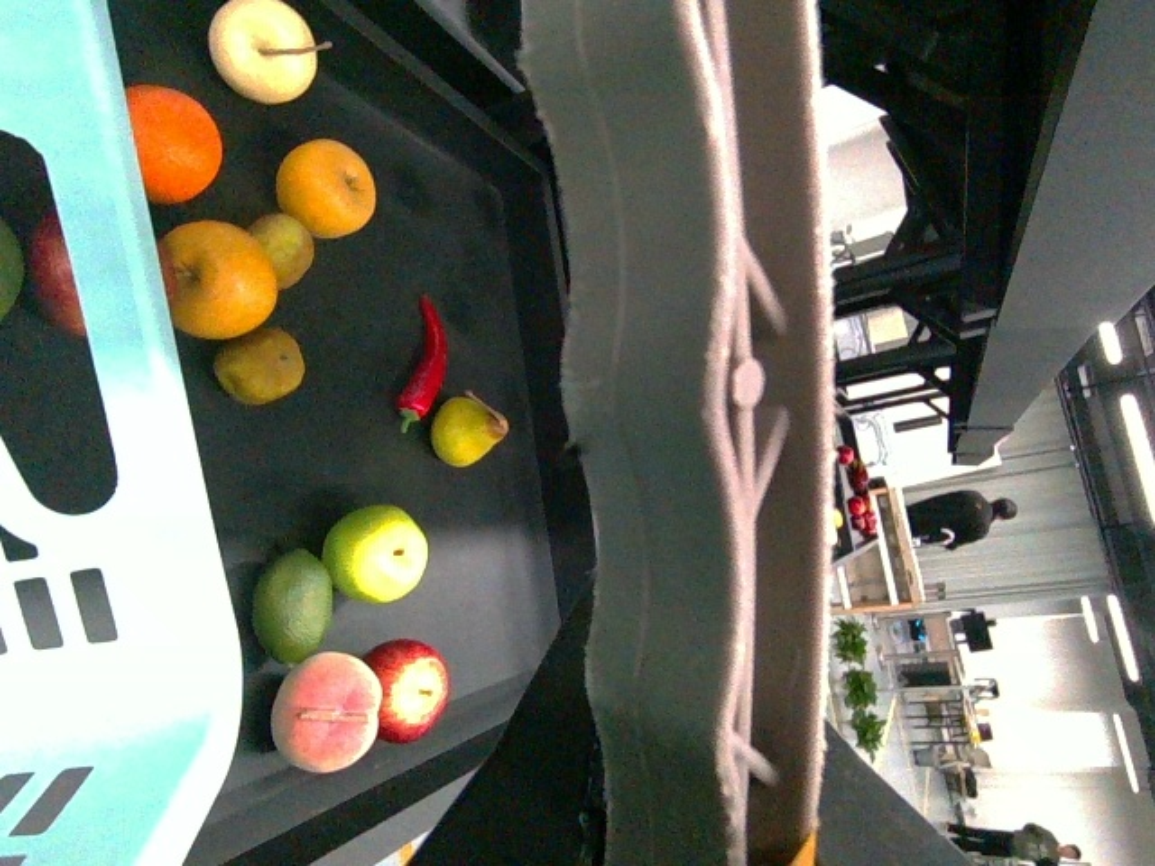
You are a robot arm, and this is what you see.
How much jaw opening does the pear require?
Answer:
0.073 m.
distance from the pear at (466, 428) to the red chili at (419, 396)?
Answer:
0.058 m.
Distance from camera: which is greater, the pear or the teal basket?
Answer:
The pear.
